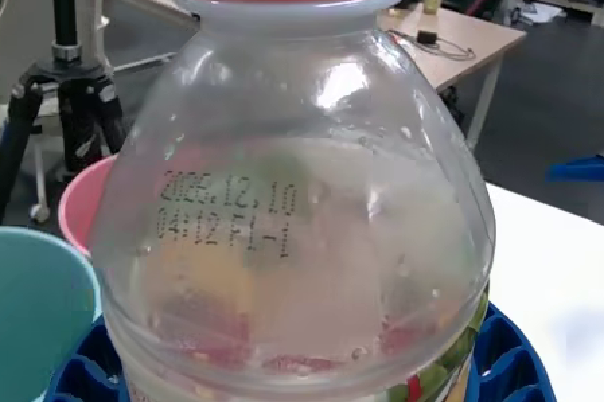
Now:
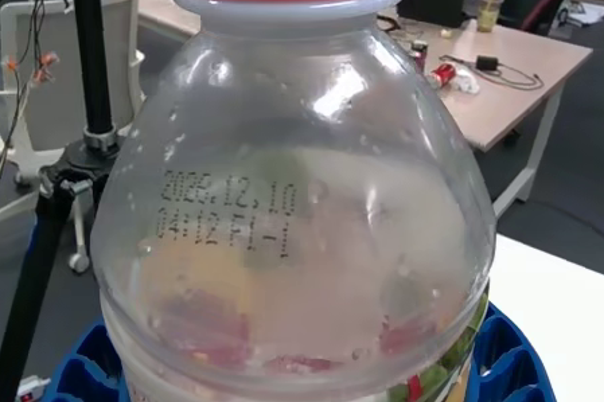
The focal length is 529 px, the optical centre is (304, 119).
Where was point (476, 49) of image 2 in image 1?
[419, 25]
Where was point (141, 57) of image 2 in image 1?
[106, 22]
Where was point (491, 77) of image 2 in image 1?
[429, 49]
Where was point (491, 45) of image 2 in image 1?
[434, 24]
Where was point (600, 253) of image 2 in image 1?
hidden
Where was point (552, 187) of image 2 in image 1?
[490, 163]
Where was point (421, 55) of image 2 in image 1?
hidden
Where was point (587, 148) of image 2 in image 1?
[526, 131]
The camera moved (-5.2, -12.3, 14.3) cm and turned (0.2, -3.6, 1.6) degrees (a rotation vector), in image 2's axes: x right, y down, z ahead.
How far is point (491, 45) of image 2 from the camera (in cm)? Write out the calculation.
Match in image 1: (434, 24)
Lens distortion: small
Corrected for the turn = (434, 24) rotated by (-0.2, 3.6, -1.6) degrees = (467, 20)
Shift in y = 20 - 45 = -25 px
Pixels from centre = 20 - 119 = -99 px
Depth = (focal length * move down - pixels from centre * move ahead) / shift = (529 * (-12.3) - (-99) * 14.3) / (-25) = (-6506.7 - (-1415.7)) / (-25) = -5091 / (-25) = 203.6 cm
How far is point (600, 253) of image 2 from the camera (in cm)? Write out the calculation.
Match in image 1: hidden, so can't triangulate
Depth by eye ~ 214.0 cm
